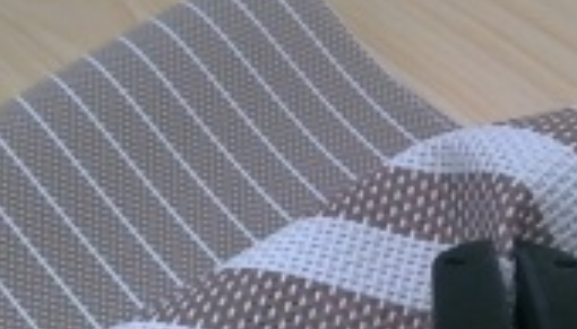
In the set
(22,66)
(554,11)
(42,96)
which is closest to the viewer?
(42,96)

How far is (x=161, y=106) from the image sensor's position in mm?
257

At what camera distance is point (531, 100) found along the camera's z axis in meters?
0.259

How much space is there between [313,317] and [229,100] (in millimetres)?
147

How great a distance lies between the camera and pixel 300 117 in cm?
26.1

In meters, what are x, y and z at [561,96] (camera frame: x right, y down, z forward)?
(0.099, -0.025, 0.258)

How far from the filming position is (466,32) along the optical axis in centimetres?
29.3

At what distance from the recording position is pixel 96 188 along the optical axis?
0.806 ft

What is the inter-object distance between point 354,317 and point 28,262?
142mm

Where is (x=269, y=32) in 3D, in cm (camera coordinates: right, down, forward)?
(-0.5, -4.6, 27.1)

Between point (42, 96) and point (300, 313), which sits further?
point (42, 96)

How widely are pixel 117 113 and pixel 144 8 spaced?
0.105 metres

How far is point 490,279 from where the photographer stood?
0.295 feet

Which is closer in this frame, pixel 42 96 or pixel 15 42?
pixel 42 96

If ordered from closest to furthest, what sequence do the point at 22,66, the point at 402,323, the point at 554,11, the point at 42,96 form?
the point at 402,323, the point at 42,96, the point at 554,11, the point at 22,66

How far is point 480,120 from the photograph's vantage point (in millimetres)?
257

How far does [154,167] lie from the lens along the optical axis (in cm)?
25.0

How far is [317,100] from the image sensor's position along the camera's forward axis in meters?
0.264

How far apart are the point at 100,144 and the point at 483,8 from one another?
158 millimetres

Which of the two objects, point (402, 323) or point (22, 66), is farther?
point (22, 66)

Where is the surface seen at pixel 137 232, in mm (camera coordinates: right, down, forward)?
(-45, 22, 240)

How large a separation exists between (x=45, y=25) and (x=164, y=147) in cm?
12.9

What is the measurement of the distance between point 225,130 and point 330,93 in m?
0.039
